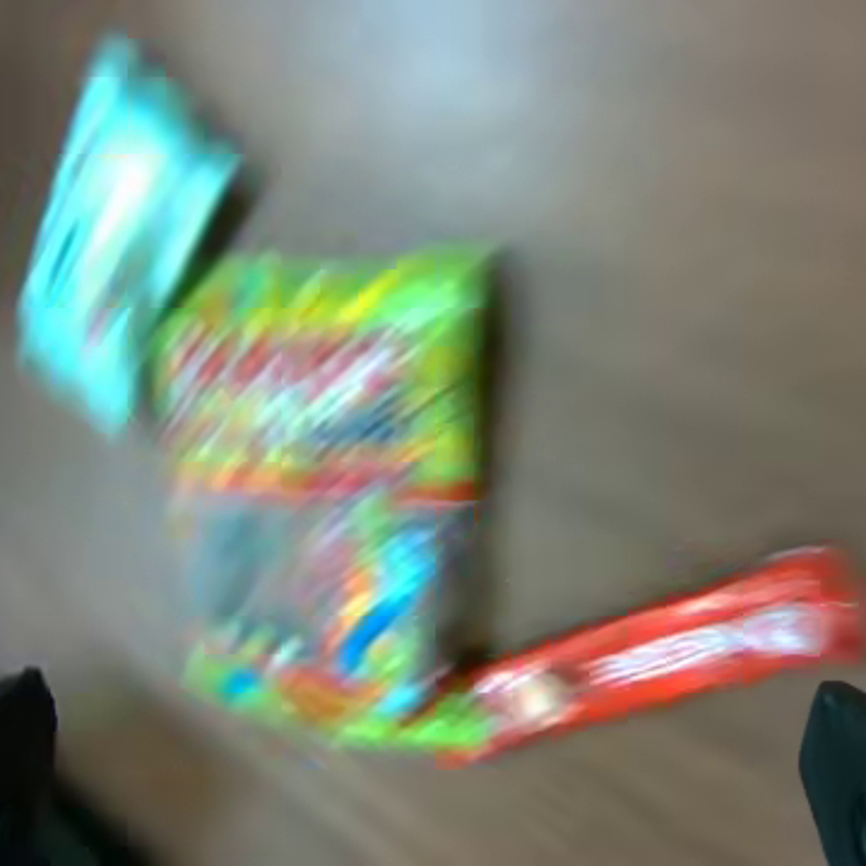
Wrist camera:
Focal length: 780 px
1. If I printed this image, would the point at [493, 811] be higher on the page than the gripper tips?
No.
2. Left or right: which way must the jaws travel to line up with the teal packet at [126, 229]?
Left.
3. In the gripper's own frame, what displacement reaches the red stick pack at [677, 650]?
The hand-frame displacement from the fingertips to the red stick pack at [677, 650] is 73 millimeters right, 84 millimeters down and 112 millimeters forward.
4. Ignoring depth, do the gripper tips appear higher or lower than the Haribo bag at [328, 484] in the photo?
In the photo, the gripper tips appear lower than the Haribo bag at [328, 484].
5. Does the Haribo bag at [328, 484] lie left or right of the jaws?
My answer: left.
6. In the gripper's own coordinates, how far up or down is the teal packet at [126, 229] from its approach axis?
Target offset 18 millimeters up.
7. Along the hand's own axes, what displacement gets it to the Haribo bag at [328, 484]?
The fingertips will meet the Haribo bag at [328, 484] after a gripper-frame move of 35 millimeters left, 55 millimeters down and 160 millimeters forward.
